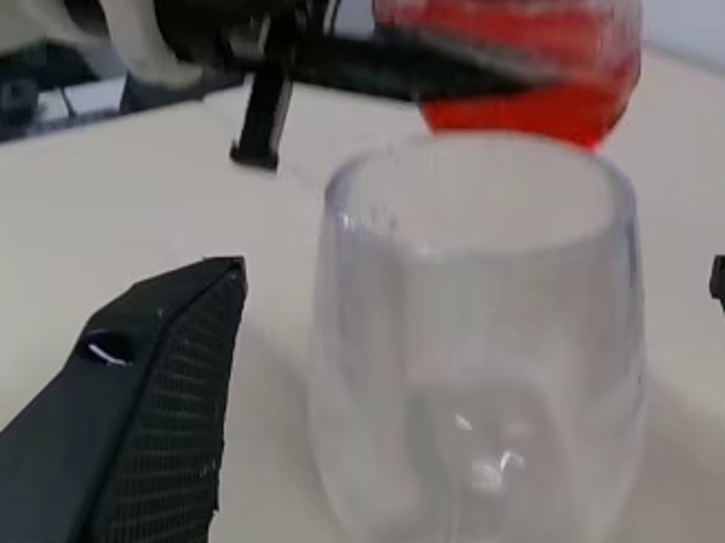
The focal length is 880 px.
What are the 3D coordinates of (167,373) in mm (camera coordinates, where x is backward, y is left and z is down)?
(-77, 17, 9)

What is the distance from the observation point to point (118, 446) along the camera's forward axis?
0.07 meters

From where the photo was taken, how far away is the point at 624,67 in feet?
0.75

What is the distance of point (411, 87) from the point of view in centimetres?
24.2

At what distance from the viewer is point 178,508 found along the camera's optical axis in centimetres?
7.9

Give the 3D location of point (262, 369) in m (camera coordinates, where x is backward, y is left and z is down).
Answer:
(-0.347, 0.038, 0.038)

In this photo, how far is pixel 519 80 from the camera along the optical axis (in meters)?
0.23

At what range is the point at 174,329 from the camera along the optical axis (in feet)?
0.26

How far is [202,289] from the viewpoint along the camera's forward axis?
0.09 metres

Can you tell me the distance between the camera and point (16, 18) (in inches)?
10.57

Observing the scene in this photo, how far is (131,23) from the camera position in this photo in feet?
0.80

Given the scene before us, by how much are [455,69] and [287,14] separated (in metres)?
0.05

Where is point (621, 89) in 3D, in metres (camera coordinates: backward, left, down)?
(-0.233, -0.071, -0.050)
